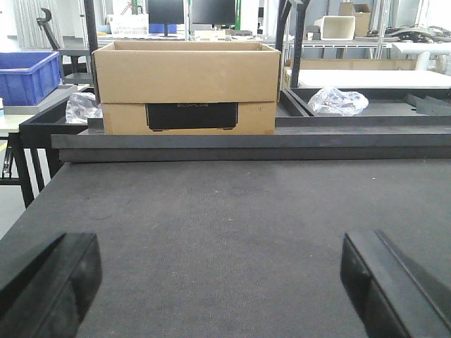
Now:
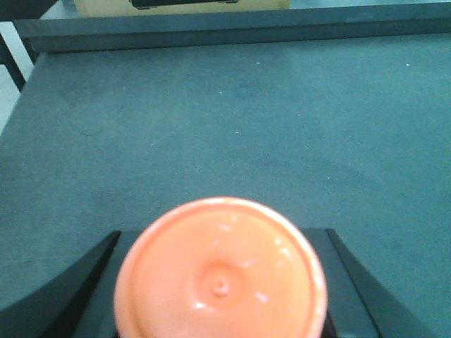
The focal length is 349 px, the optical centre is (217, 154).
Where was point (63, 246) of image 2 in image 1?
hidden
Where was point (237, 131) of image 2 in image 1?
[229, 218]
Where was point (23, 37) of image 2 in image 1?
[54, 148]
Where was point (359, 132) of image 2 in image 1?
[336, 222]
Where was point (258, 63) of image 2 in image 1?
[248, 173]
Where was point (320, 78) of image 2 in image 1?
[301, 185]
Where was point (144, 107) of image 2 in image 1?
[149, 200]
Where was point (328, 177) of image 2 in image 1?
[311, 254]
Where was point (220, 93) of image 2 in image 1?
[216, 192]
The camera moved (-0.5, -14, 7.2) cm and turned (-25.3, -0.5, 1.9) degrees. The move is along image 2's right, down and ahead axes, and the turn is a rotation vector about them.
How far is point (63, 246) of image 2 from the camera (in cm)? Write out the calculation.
Match in image 1: hidden, so can't triangulate
Depth ≈ 47.8 cm
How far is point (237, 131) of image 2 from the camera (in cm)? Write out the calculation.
Match in image 1: (229, 218)
Lens distortion: small
Corrected for the turn = (229, 218) rotated by (25.3, 0.5, -1.9) degrees = (232, 61)
Disparity in y = 61 − 131 = -70 px
Pixels from centre = 61 − 154 = -93 px
Depth = (focal length × move down − pixels from centre × move ahead) / disparity = (349 × (-14) − (-93) × 7.2) / (-70) = (-4886 − (-669.6)) / (-70) = -4216.4 / (-70) = 60.2 cm
